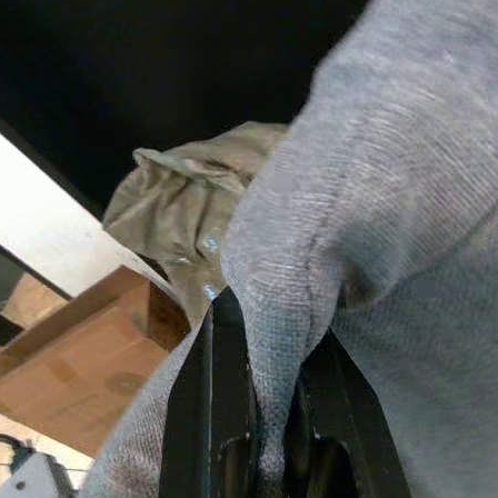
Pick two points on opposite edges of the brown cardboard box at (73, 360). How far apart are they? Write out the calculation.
True size ≈ 45.5 cm
Edges: (26, 424), (138, 274)
Size in pixels = √((138 − 26)² + (424 − 274)²) = 187 px
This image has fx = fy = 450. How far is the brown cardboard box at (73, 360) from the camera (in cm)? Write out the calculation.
Depth = focal length × true size ÷ size in pixels = 450 × 45.5 ÷ 187 = 109.5 cm
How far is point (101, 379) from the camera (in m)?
1.004
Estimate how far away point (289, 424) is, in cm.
7.3
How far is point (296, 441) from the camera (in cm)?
7.1
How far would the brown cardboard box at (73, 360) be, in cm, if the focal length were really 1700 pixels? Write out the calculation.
Depth = focal length × true size ÷ size in pixels = 1700 × 45.5 ÷ 187 = 413.6 cm
